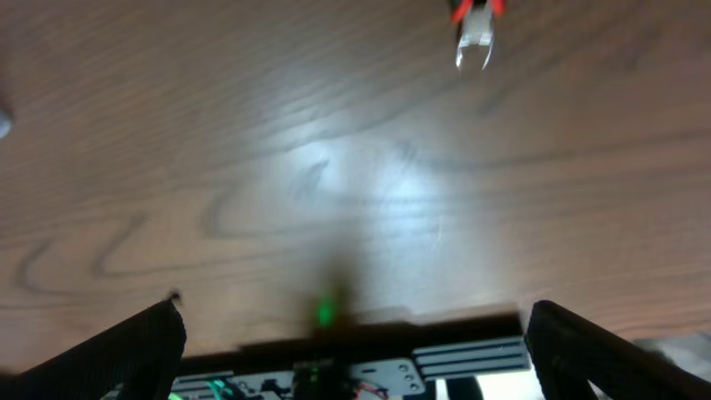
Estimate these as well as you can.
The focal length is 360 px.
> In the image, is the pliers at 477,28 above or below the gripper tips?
above
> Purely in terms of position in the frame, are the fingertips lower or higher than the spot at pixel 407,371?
higher
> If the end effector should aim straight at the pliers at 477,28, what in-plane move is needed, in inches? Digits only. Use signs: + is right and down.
+2.4, -2.9
